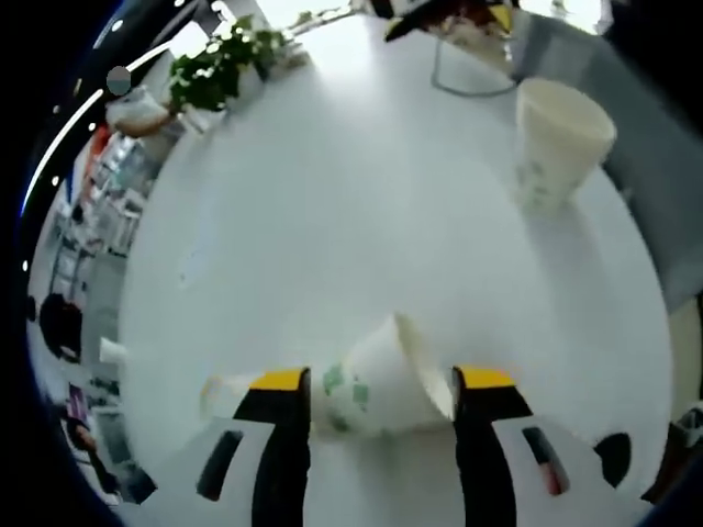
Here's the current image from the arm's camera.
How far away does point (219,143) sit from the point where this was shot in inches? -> 16.9
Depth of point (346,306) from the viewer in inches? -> 7.6
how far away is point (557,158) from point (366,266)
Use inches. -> 6.7
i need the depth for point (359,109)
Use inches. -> 11.4
